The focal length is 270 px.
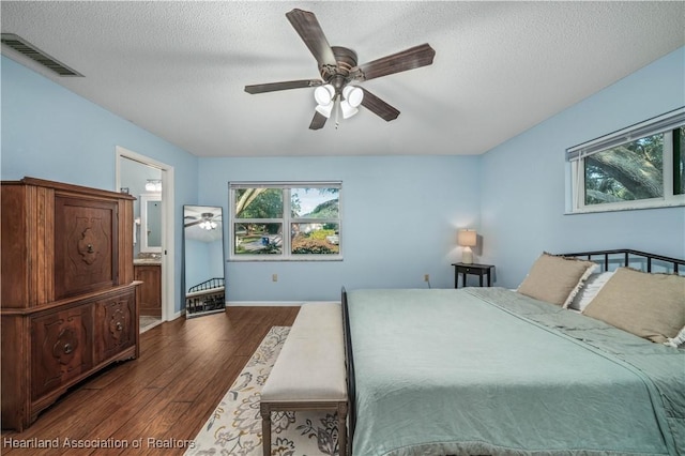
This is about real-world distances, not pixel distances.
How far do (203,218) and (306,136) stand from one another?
7.29ft

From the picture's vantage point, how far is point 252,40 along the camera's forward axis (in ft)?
5.72

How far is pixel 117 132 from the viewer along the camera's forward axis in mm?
2936

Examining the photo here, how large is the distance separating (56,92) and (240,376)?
2.93 meters

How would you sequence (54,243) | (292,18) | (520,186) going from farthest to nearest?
1. (520,186)
2. (54,243)
3. (292,18)

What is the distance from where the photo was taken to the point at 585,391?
116cm

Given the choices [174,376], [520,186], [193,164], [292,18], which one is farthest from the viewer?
[193,164]

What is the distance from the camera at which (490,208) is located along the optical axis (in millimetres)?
4297

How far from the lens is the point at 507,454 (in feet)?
3.60

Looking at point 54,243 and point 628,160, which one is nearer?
point 54,243

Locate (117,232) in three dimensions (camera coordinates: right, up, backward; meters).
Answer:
(-2.07, -0.04, -2.45)

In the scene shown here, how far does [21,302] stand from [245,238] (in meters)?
3.02

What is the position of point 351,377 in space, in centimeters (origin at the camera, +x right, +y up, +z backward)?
(5, -78, -139)

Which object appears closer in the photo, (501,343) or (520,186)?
(501,343)

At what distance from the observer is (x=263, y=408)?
4.53 ft

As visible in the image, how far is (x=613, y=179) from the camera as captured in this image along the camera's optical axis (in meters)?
2.49

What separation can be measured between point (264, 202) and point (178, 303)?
2.05 m

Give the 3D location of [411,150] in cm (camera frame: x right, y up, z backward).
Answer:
(111, 125, -429)

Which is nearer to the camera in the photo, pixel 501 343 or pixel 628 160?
pixel 501 343

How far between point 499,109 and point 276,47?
92.2 inches

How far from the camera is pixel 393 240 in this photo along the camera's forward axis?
181 inches

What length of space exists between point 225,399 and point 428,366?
1623 mm

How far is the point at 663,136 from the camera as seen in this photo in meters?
2.08
